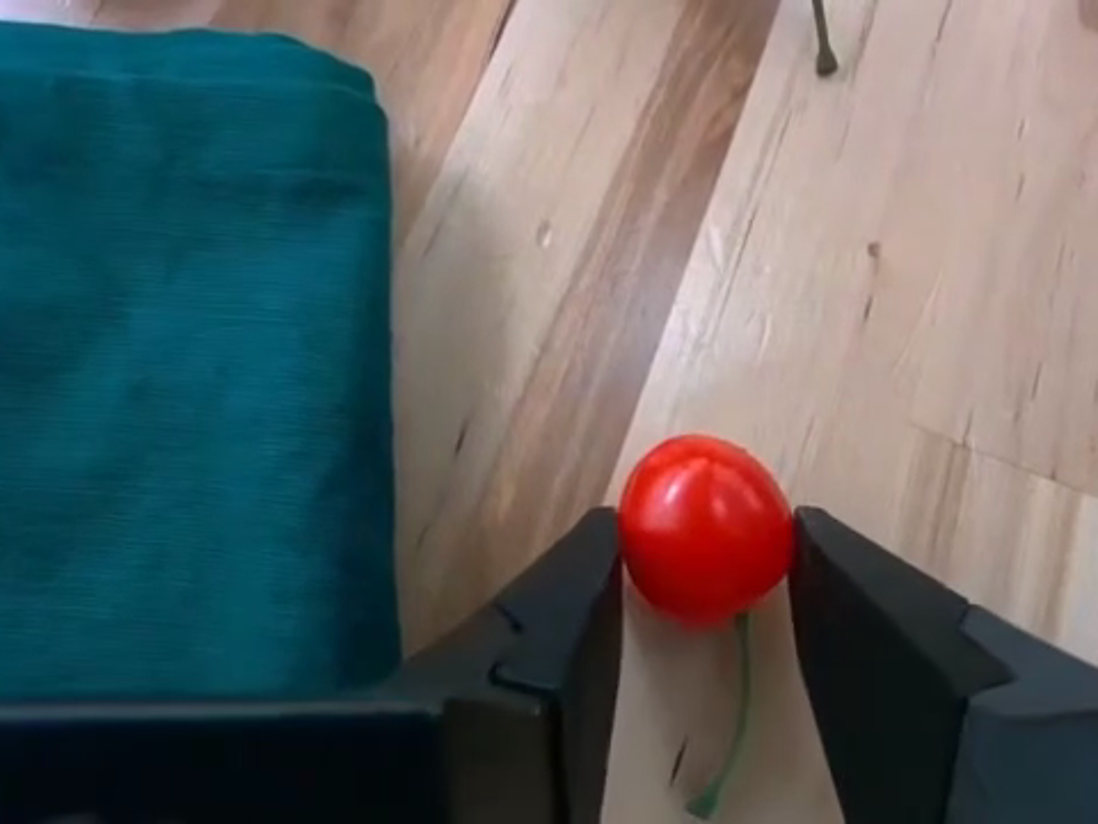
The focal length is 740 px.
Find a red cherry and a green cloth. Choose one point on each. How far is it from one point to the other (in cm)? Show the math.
Red cherry: at (703, 504), depth ≈ 9.6 cm
Green cloth: at (154, 179), depth ≈ 10.2 cm
Offset in the image plane ≈ 8.8 cm
Depth offset = 10.2 - 9.6 = 0.6 cm
Distance = sqrt(offset in the image plane^2 + depth offset^2) = sqrt(8.8^2 + 0.6^2) = 8.8 cm
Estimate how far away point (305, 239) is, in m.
0.104
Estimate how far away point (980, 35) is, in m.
0.145
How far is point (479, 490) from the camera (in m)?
0.113
